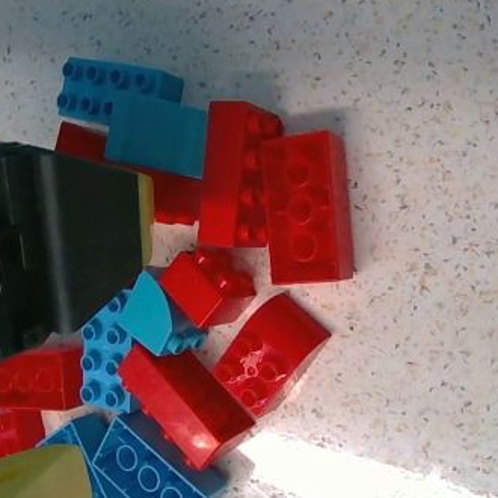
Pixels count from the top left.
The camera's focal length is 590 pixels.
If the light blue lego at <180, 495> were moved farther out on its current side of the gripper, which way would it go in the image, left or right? left
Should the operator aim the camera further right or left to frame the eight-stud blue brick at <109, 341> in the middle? left
